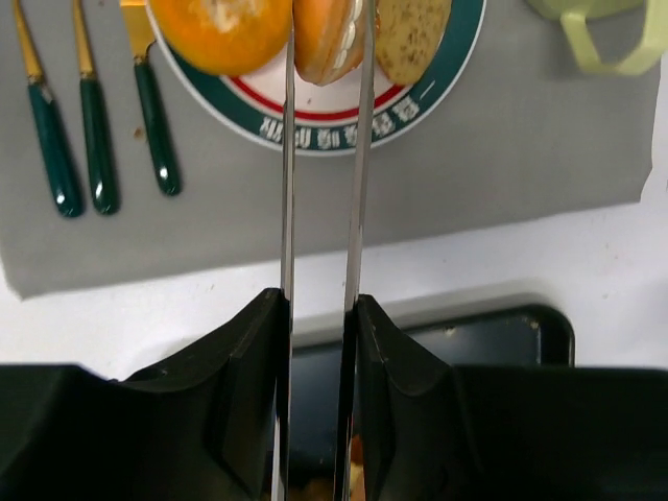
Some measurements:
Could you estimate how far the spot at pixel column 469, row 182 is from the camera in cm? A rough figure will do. 29cm
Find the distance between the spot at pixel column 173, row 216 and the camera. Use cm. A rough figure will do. 28cm
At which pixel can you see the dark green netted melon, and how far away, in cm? I don't see any dark green netted melon in this image.
